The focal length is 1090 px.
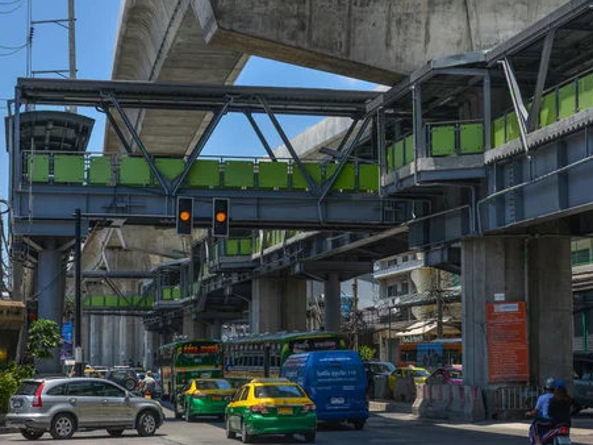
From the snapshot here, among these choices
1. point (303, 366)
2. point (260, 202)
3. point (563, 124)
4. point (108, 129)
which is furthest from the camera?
point (108, 129)

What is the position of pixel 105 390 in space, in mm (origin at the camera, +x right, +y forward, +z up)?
(-4954, 28257, -4356)

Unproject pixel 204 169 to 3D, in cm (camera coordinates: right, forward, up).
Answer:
(-330, 3907, 191)

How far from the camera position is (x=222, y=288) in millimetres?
73915

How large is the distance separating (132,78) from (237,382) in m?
18.3

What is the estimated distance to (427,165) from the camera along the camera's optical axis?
108 ft

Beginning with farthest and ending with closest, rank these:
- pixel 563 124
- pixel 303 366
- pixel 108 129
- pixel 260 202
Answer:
pixel 108 129 > pixel 260 202 > pixel 303 366 > pixel 563 124

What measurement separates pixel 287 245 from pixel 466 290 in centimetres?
2210

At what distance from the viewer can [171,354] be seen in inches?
2089

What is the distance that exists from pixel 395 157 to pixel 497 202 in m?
5.63

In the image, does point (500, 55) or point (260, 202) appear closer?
point (500, 55)

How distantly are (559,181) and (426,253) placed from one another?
11913 mm

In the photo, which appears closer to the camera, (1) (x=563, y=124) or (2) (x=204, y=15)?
(1) (x=563, y=124)

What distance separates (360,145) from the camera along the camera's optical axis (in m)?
48.6

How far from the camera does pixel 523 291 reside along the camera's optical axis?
34.9 meters

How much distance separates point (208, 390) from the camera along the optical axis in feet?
121

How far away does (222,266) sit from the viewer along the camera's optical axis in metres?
64.5

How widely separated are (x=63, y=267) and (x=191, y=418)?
8985 millimetres

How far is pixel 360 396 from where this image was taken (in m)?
31.4

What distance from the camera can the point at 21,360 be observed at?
125ft

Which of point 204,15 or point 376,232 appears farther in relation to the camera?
point 376,232

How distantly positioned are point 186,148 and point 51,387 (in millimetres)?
38549

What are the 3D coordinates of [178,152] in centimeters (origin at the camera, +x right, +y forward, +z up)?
(-712, 6558, 423)
